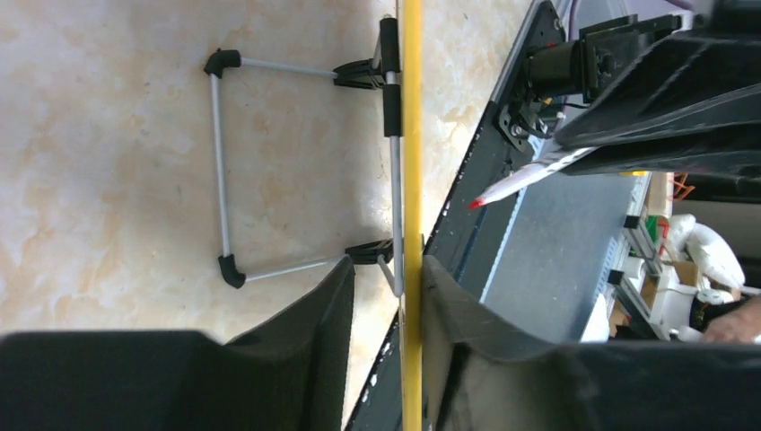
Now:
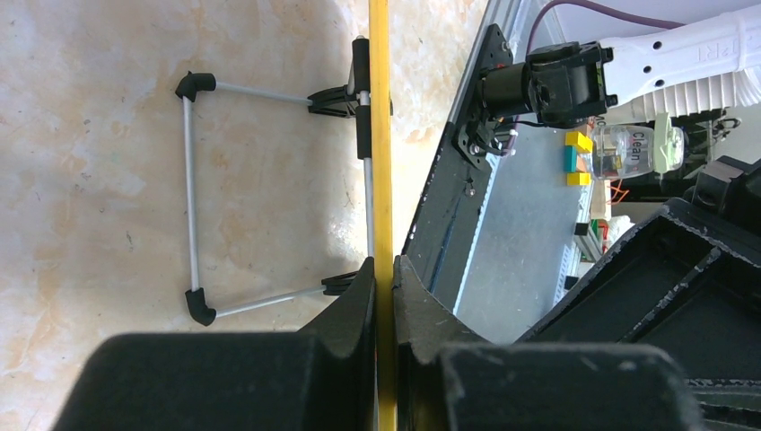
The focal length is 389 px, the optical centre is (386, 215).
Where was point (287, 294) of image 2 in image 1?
[317, 261]
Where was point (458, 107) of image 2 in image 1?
[502, 86]
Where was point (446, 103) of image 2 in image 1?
[489, 82]
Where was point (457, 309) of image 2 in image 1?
[487, 290]
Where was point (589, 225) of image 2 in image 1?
[641, 219]
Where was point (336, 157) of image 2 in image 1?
[371, 129]
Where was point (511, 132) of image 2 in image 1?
[559, 115]
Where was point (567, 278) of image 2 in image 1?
[612, 272]
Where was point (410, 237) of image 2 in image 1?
[443, 214]
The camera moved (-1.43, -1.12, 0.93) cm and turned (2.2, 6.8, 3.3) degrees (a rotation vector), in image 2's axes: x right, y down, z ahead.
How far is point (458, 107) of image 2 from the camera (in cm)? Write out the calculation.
In image 1: (502, 86)
Lens distortion: small
Without the rotation = (502, 86) rotated by (-2.2, -6.8, -3.3) degrees = (445, 101)
Disparity in x = 445 - 458 = -13 px
Pixels from centre = 445 - 386 = 59 px
Depth = (focal length * move right - pixels from centre * move ahead) / disparity = (389 * (-1.43) - 59 * 0.93) / (-13) = (-556.27 - 54.87) / (-13) = -611.14 / (-13) = 47.0 cm
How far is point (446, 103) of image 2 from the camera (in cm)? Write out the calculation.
In image 1: (489, 82)
Lens distortion: small
Without the rotation = (489, 82) rotated by (-2.2, -6.8, -3.3) degrees = (433, 97)
Disparity in x = 433 - 446 = -13 px
Pixels from centre = 433 - 386 = 47 px
Depth = (focal length * move right - pixels from centre * move ahead) / disparity = (389 * (-1.43) - 47 * 0.93) / (-13) = (-556.27 - 43.71) / (-13) = -599.98 / (-13) = 46.2 cm
